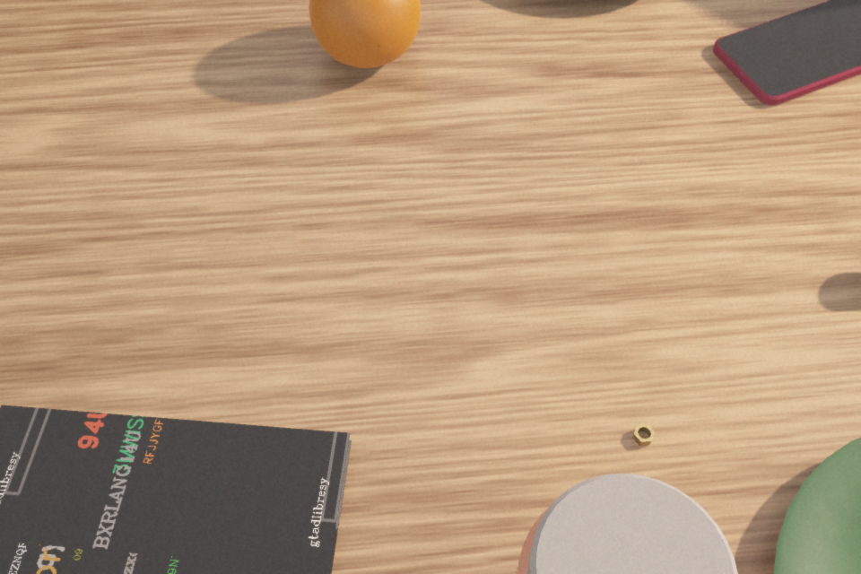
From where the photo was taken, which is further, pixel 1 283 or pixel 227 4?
pixel 227 4

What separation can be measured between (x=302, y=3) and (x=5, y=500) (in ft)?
1.351

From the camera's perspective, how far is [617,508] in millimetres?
327

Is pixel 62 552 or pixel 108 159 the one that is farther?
pixel 108 159

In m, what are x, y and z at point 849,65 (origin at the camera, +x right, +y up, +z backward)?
(0.292, 0.155, -0.617)

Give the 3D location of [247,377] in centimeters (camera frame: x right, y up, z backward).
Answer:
(-10.1, -5.0, -48.8)

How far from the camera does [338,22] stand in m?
0.579

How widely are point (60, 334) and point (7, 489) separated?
0.097 meters

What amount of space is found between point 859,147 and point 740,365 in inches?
7.81

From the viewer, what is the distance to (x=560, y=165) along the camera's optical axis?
576mm

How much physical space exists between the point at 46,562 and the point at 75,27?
1.338ft

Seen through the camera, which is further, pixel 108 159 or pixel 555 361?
pixel 108 159

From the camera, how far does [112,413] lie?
464mm

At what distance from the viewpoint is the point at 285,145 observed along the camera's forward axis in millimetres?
587

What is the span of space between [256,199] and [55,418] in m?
0.180

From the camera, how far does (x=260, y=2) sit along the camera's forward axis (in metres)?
0.671

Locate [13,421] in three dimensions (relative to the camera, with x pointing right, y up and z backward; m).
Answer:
(-0.218, -0.070, -0.462)

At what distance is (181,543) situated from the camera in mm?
425

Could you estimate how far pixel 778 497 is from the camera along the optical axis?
448 millimetres

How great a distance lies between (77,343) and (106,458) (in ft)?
0.273

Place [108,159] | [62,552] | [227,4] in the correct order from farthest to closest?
[227,4] > [108,159] > [62,552]

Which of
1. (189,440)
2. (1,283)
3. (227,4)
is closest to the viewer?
(189,440)

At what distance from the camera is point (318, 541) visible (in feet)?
1.396
